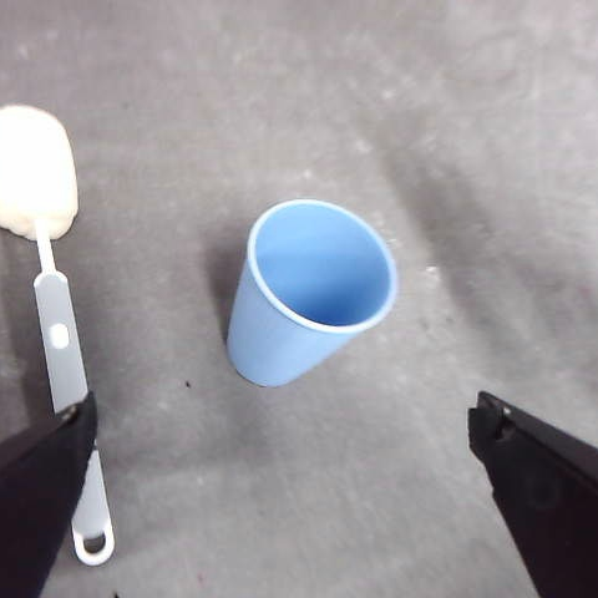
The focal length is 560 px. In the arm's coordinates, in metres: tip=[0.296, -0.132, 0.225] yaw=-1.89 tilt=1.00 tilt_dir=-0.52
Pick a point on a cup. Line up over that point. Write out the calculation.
Cup: pixel (319, 279)
Spot straight below the gripper: (165, 573)
Offset right in the image ≈ 0.070 m
Offset up in the image ≈ 0.164 m
Image right, in the arm's axes = (cos(yaw), sin(yaw)) = (cos(-1.89), sin(-1.89)) = (-0.314, -0.949)
Image up, in the arm's axes = (-sin(yaw), cos(yaw)) = (0.949, -0.314)
Move = offset right × image right + offset up × image up = 0.070 × (-0.314, -0.949) + 0.164 × (0.949, -0.314) = (0.134, -0.118) m
Target = tip + move = (0.296, -0.132) + (0.134, -0.118) = (0.430, -0.250) m
Length of the move = √(0.134² + (-0.118)²) = 0.179 m
Lined up before the move (within 0.02 m)? 0.179 ≥ 0.02, so no
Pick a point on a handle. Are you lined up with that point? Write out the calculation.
Handle: pixel (92, 528)
Spot straight below the gripper: (165, 573)
Offset right in the image ≈ -0.041 m
Offset up in the image ≈ 0.018 m
Image right, in the arm's axes = (cos(yaw), sin(yaw)) = (cos(-1.89), sin(-1.89)) = (-0.314, -0.949)
Image up, in the arm's axes = (-sin(yaw), cos(yaw)) = (0.949, -0.314)
Move = offset right × image right + offset up × image up = -0.041 × (-0.314, -0.949) + 0.018 × (0.949, -0.314) = (0.030, 0.033) m
Target = tip + move = (0.296, -0.132) + (0.030, 0.033) = (0.326, -0.099) m
Length of the move = √(0.030² + 0.033²) = 0.045 m
Lined up (within 0.02 m)? 0.045 ≥ 0.02, so no
